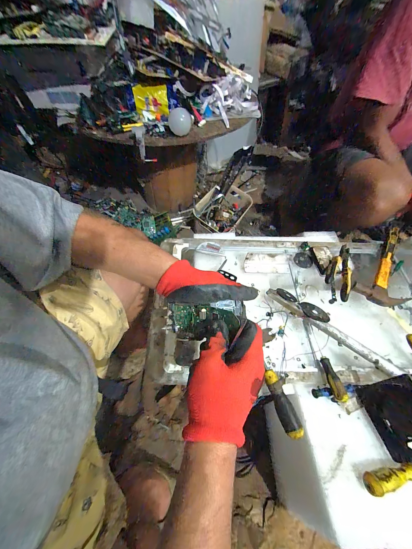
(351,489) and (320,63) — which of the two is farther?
(320,63)

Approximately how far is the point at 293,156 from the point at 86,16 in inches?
52.54

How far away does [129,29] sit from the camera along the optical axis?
59.7cm

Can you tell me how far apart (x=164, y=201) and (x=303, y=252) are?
720mm

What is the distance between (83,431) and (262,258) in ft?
1.738

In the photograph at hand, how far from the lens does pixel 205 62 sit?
2.016 ft

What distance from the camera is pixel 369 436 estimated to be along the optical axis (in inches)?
15.50

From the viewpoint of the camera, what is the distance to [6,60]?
1.782 ft

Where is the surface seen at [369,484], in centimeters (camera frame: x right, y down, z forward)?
(27.5, 35.5, 34.1)

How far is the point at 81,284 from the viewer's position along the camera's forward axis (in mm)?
360

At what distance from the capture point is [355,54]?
113.6 centimetres

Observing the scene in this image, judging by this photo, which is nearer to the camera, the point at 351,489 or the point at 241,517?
the point at 351,489

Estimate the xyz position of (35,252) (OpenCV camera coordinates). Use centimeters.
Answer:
(-23.2, -3.0, 26.6)

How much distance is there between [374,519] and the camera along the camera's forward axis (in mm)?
326

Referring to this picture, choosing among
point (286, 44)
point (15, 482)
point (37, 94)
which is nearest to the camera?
point (15, 482)

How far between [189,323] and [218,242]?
0.370m

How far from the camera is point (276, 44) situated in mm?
1135

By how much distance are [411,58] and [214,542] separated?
3.439 feet

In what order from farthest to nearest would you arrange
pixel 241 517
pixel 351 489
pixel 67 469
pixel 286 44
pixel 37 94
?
pixel 286 44, pixel 37 94, pixel 241 517, pixel 351 489, pixel 67 469

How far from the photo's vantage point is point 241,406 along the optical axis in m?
0.198

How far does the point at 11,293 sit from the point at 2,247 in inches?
2.97

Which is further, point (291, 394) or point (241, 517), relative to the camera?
point (241, 517)

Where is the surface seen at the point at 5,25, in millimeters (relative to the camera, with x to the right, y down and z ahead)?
(-456, -565, 442)
